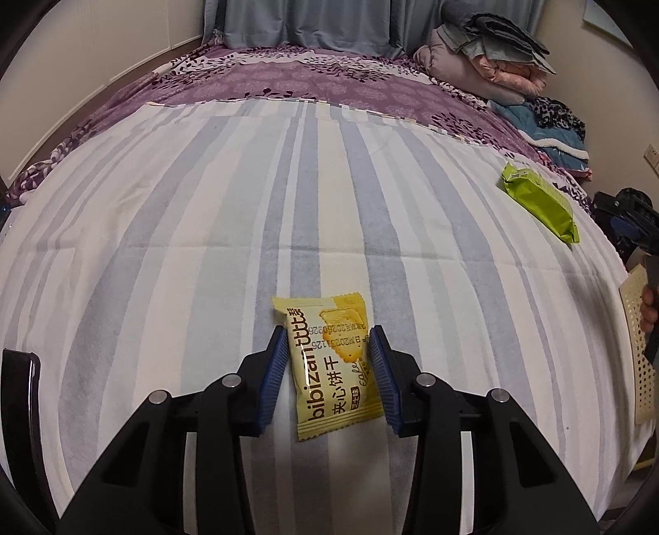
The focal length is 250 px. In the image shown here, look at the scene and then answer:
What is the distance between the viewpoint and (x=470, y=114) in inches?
27.68

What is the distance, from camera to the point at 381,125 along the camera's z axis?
0.335 m

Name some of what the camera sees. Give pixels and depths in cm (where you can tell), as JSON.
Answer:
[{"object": "cream perforated basket", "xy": [640, 350]}, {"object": "yellow biscuit packet", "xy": [333, 362], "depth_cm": 11.2}]

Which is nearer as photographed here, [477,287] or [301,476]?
[301,476]

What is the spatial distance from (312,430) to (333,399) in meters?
0.021

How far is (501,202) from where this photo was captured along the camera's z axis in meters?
0.252

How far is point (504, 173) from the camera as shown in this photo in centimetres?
27.5

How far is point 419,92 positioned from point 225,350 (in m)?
0.981

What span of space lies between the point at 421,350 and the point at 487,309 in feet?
0.228

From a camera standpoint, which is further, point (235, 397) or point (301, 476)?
point (301, 476)

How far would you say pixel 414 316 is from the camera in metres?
0.153

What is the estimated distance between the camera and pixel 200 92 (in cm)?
50.2

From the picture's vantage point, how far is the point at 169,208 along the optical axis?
0.591ft

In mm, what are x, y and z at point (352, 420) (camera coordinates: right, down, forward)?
(13, 74, 109)

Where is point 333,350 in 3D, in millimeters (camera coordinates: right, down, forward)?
(3, 38, 115)

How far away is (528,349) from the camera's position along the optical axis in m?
0.145

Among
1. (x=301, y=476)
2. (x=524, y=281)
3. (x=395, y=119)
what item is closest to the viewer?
(x=301, y=476)

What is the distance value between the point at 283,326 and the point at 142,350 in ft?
0.293
